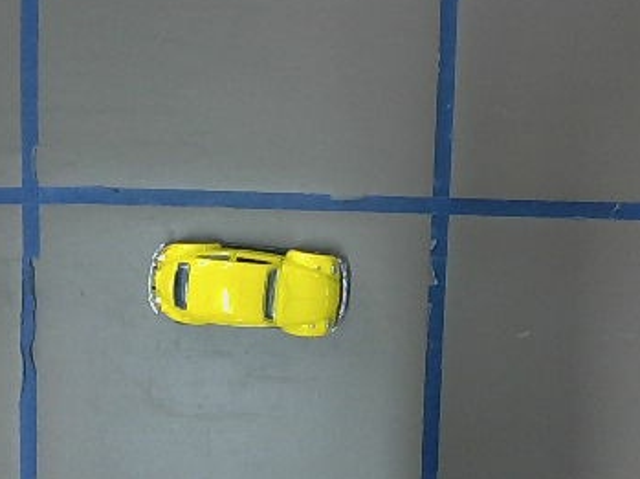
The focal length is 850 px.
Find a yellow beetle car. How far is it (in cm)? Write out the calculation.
Pixel: (202, 283)
Edges: (149, 276), (347, 298)
Size in pixels = √((347 − 149)² + (298 − 276)²) = 199 px
Physical size ≈ 11.4 cm
Depth = focal length × physical size ÷ size in pixels = 850 × 11.4 ÷ 199 = 48.7 cm
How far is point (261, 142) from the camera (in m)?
0.495
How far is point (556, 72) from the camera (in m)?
0.487
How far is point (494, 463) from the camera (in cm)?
50.5
